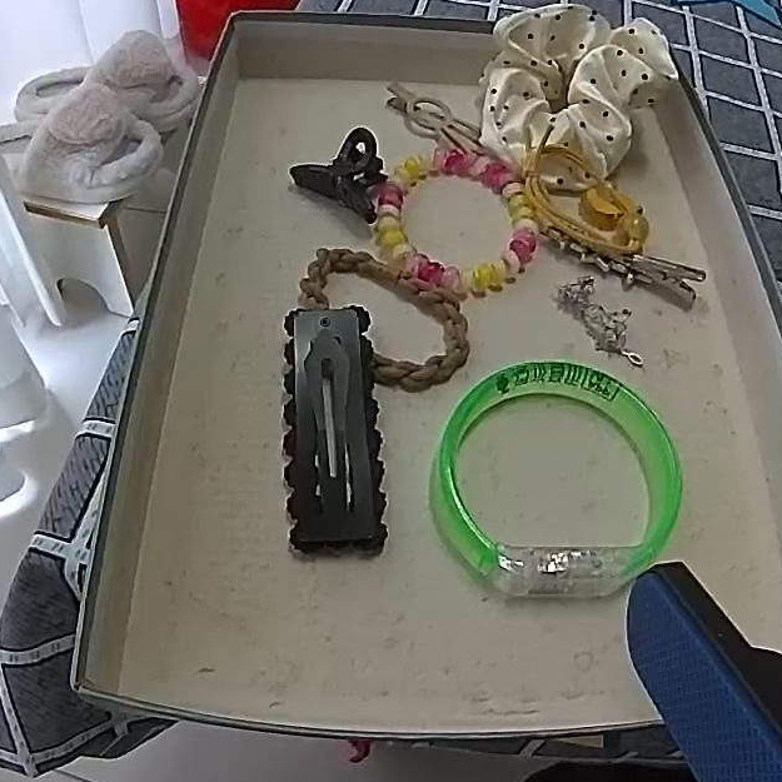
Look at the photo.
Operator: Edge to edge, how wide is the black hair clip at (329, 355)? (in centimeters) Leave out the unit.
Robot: 2.8
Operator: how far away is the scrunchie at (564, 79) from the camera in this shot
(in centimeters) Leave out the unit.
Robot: 31.4
